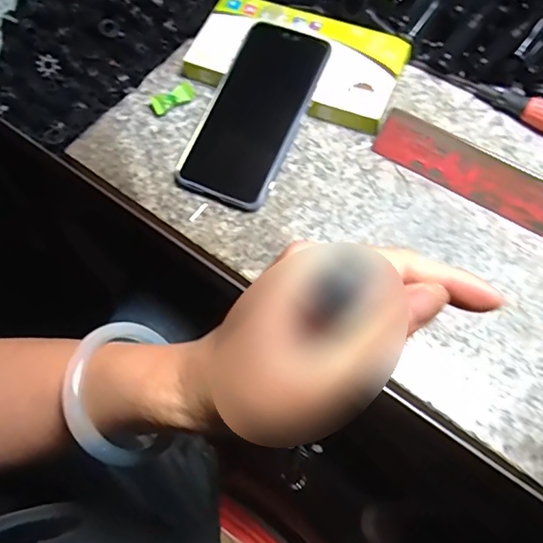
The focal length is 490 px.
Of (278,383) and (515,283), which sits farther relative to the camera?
(515,283)

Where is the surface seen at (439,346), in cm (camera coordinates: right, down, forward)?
(11.4, 5.1, 33.3)

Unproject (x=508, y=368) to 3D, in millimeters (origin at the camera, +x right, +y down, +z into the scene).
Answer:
(157, 64, 325)

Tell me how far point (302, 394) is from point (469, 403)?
18.5cm

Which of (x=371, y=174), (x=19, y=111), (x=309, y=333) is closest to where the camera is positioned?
(x=309, y=333)

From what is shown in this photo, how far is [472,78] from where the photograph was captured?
42.8 cm

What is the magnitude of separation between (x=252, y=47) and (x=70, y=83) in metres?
0.172

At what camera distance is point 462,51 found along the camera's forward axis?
16.99 inches

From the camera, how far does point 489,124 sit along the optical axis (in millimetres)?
414

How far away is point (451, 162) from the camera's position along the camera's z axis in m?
0.372

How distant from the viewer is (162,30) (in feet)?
1.558

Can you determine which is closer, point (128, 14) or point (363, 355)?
point (363, 355)

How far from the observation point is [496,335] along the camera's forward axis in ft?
1.098

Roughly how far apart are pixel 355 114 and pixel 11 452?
1.108ft

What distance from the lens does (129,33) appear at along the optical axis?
18.86 inches

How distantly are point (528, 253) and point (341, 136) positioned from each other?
172 mm

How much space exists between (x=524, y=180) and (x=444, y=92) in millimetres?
117

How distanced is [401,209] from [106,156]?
24.5cm

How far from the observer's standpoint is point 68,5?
0.453m

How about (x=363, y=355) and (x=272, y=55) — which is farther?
(x=272, y=55)

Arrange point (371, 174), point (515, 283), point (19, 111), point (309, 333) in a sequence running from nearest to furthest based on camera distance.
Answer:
1. point (309, 333)
2. point (515, 283)
3. point (371, 174)
4. point (19, 111)

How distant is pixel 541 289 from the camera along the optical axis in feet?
1.143

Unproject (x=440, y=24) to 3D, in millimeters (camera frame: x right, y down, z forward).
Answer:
(150, -219, 436)
